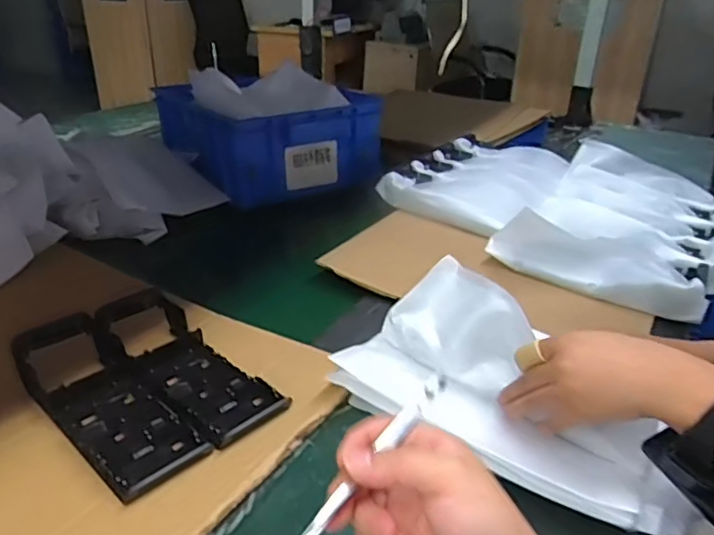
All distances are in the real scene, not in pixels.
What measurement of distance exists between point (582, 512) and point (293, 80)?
88.9cm

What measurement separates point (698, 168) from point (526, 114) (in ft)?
1.39

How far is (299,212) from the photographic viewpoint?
0.99 meters

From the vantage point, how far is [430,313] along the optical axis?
574 mm

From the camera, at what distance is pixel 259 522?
0.43 metres

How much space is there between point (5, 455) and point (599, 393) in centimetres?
46.7

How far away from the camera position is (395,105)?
192.8 centimetres

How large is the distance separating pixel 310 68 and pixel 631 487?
1.70 metres

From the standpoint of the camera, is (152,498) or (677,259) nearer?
(152,498)

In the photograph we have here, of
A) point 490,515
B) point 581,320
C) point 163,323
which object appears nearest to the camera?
point 490,515

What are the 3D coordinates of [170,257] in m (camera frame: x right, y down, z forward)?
(-0.308, -0.017, 0.966)

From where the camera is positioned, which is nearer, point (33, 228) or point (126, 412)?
point (126, 412)

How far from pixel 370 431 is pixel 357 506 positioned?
3.9cm

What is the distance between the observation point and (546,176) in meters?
1.07

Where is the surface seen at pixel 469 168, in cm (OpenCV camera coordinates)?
(19.3, -17.1, 102.7)

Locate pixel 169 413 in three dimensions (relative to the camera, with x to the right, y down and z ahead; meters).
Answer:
(-0.162, 0.126, 0.505)

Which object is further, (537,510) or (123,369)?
(123,369)

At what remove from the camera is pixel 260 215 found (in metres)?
0.97

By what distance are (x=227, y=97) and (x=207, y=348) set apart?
57.9 cm

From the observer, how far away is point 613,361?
0.43 meters

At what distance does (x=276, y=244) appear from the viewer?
3.248 ft

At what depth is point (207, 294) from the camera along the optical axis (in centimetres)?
91.5

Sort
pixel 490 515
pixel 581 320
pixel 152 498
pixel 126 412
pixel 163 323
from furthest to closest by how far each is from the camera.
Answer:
pixel 581 320 > pixel 163 323 > pixel 126 412 > pixel 152 498 > pixel 490 515
